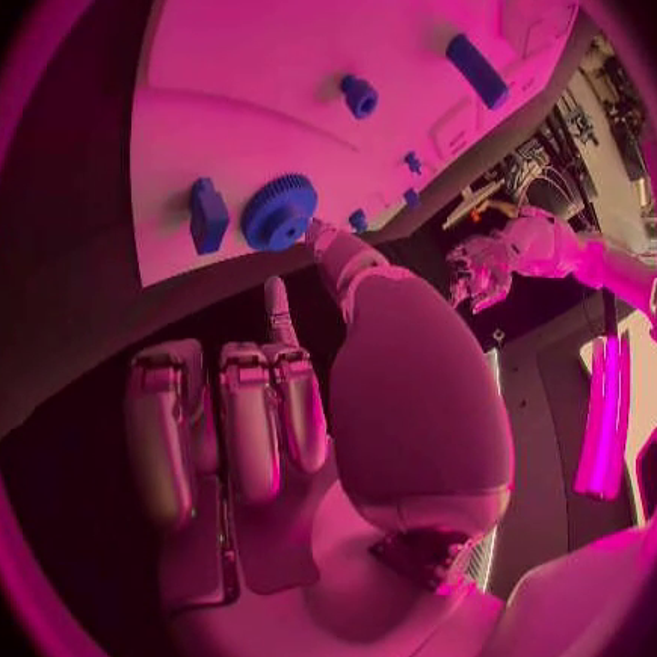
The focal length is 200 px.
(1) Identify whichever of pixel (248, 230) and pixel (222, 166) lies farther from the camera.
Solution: Pixel (248, 230)
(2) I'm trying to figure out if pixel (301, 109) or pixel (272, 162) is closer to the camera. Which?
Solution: Pixel (301, 109)
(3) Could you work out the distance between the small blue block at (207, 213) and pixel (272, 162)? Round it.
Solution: 0.05 metres
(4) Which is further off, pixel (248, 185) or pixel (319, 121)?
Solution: Pixel (248, 185)
